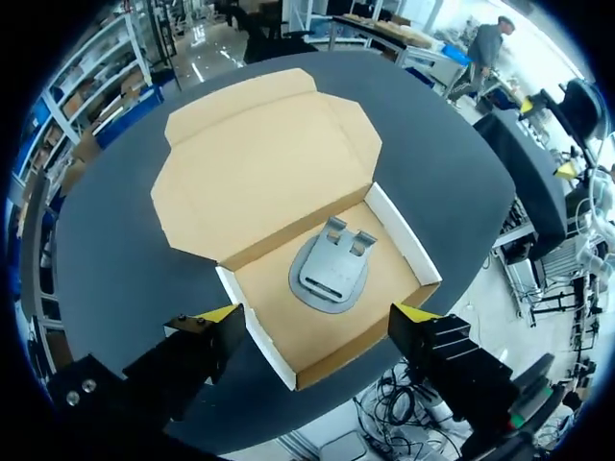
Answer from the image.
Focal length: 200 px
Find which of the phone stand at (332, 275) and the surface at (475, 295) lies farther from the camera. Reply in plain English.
The surface at (475, 295) lies farther out.
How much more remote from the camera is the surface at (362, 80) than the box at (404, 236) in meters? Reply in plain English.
It's 0.148 m deeper.
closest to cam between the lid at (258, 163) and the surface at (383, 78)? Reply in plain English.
The lid at (258, 163) is closest.
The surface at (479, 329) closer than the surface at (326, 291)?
no
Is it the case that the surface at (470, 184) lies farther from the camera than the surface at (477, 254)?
yes
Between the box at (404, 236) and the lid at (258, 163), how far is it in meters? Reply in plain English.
Roughly 0.188 m.
